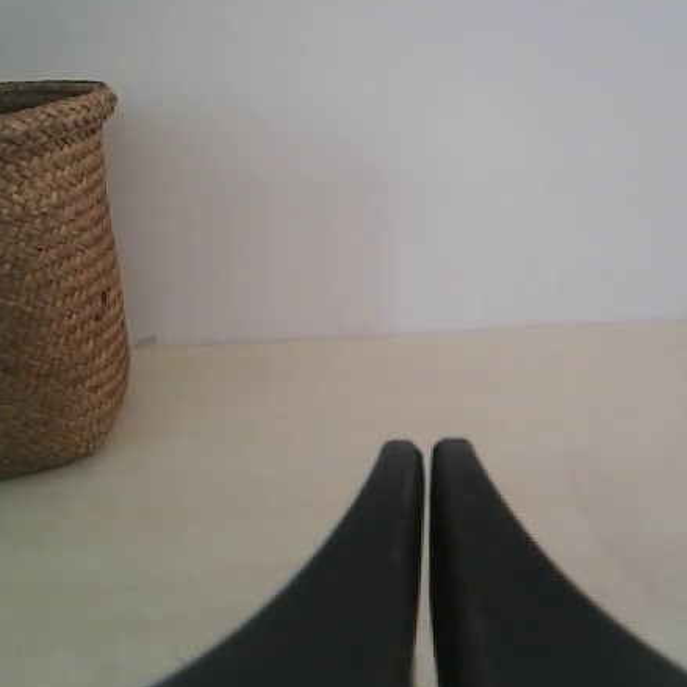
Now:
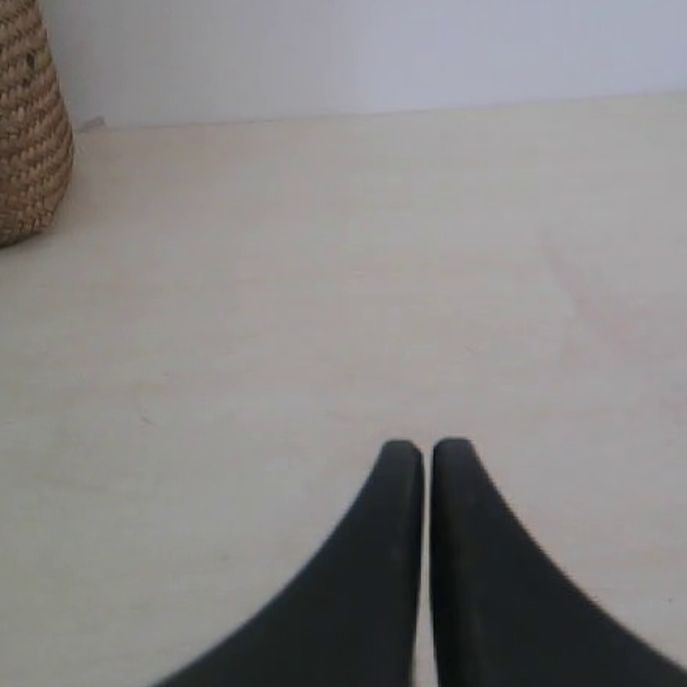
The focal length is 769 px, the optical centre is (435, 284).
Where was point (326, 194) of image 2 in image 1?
[360, 415]
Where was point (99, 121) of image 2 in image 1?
[152, 339]
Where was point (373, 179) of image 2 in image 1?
[404, 400]
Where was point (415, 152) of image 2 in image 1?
[444, 373]
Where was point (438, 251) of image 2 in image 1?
hidden
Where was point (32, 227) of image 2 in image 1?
[86, 450]
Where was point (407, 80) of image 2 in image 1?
[438, 304]
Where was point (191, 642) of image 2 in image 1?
out of view
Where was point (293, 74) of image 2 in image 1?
[333, 299]
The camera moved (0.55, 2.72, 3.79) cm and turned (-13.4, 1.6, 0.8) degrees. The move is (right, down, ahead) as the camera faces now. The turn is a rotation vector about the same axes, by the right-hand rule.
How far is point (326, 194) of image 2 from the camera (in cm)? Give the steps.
Same point in image 1: (360, 415)
Lens distortion: small
Without the rotation = (360, 415) rotated by (13.4, -1.6, -0.8) degrees = (340, 235)
Shift in y = 235 - 194 = 41 px
Pixels from centre = 235 - 284 = -49 px
Depth = (focal length * move down - pixels from centre * move ahead) / shift = (769 * 2.72 - (-49) * 3.79) / 41 = (2091.68 - (-185.71)) / 41 = 2277.39 / 41 = 55.5 cm
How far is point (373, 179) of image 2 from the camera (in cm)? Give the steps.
Same point in image 1: (404, 400)
Lens distortion: small
Without the rotation = (404, 400) rotated by (13.4, -1.6, -0.8) degrees = (383, 220)
Shift in y = 220 - 179 = 41 px
Pixels from centre = 220 - 284 = -64 px
Depth = (focal length * move down - pixels from centre * move ahead) / shift = (769 * 2.72 - (-64) * 3.79) / 41 = (2091.68 - (-242.56)) / 41 = 2334.24 / 41 = 56.9 cm
